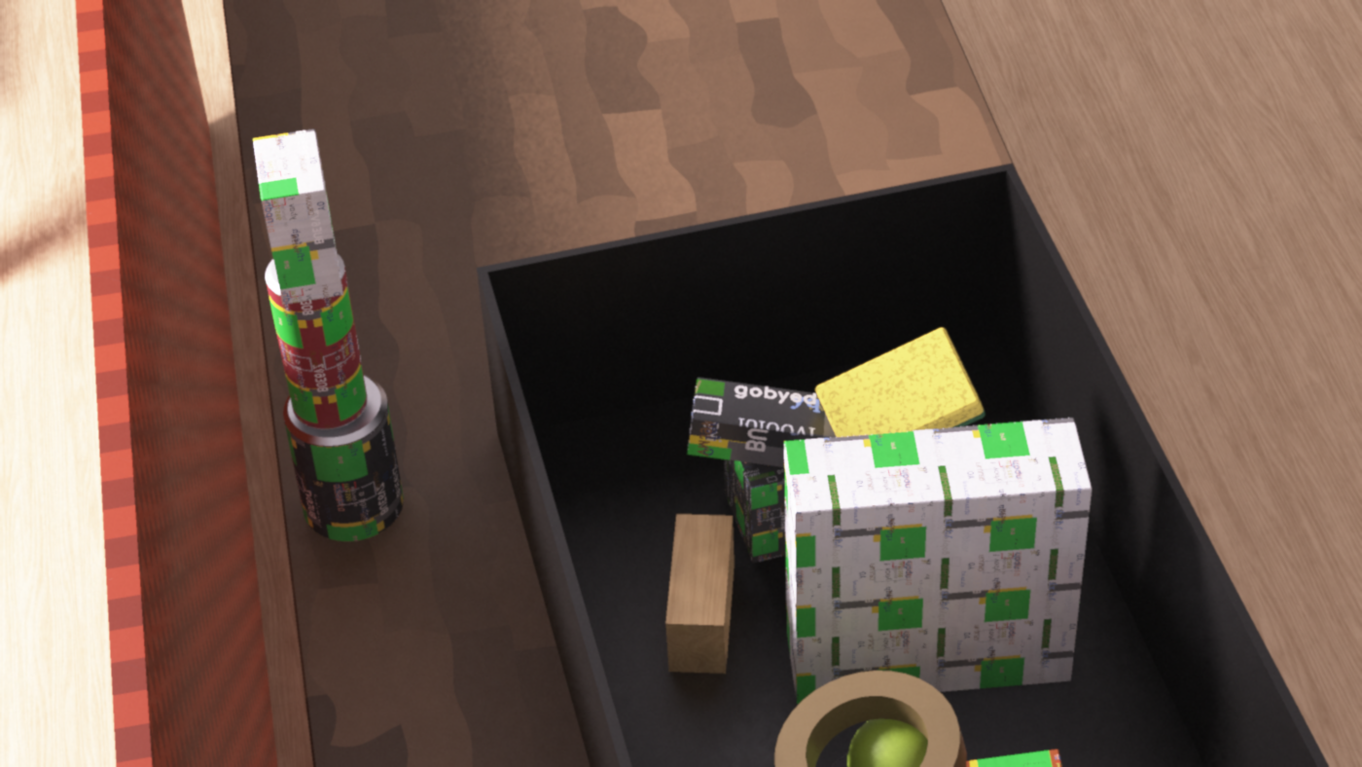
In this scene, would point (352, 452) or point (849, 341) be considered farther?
point (849, 341)

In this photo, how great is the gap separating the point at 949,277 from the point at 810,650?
1.195ft

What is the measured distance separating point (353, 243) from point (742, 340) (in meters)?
0.37

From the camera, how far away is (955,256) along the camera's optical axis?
196.6 centimetres

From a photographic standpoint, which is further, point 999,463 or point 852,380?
point 852,380

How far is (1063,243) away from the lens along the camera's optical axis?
3013 millimetres

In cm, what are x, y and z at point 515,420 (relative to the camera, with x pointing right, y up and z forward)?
(-11.4, -2.6, 180.1)

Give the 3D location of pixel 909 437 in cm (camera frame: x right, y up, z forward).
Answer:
(14.7, -3.5, 169.4)

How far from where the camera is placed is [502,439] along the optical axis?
194.7 cm

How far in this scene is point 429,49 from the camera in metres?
2.32

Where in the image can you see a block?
[700, 594]

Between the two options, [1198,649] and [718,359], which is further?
[718,359]

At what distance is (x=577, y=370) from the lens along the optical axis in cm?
195.2

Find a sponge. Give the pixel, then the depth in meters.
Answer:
(903, 391), 1.775 meters

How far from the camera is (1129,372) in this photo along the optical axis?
2864mm

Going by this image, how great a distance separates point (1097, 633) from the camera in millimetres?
1825

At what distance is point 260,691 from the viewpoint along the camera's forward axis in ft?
8.07

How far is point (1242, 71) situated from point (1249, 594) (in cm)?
83.9

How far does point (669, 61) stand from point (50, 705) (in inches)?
35.78
